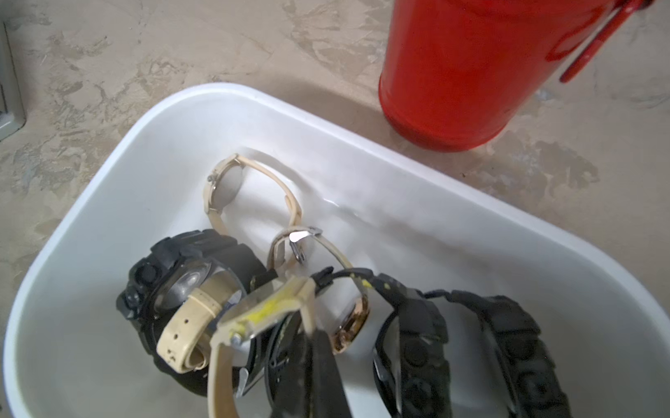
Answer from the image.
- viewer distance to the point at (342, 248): 0.180 meters
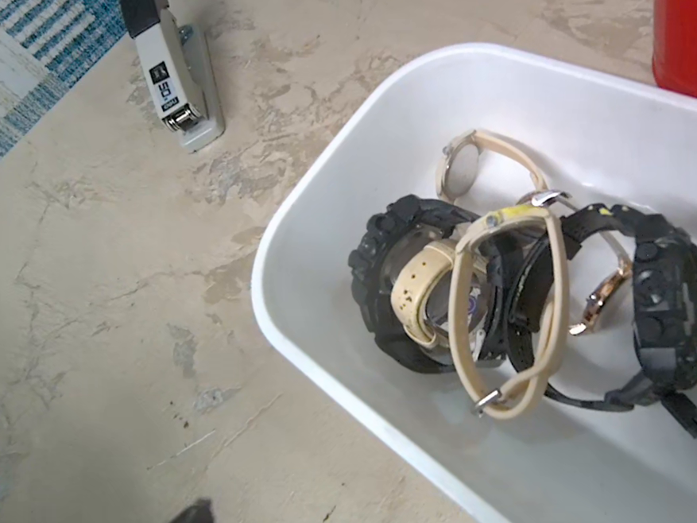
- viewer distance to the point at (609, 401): 0.180 meters
